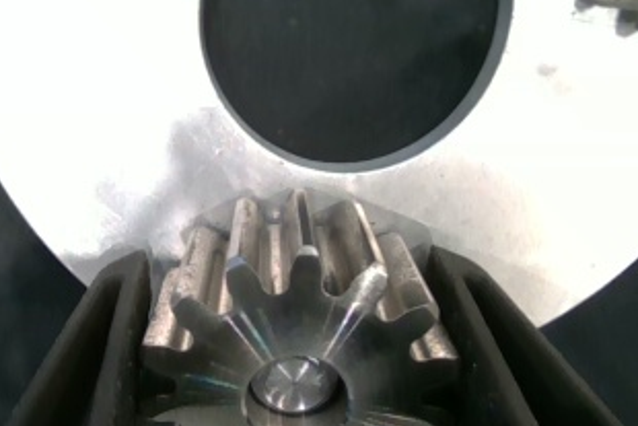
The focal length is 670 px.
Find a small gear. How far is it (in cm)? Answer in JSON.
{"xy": [299, 344], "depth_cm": 9.9}
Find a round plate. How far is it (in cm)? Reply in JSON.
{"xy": [554, 178], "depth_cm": 11.7}
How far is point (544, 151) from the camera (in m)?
0.115
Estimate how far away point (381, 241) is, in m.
0.117
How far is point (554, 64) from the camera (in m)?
0.110
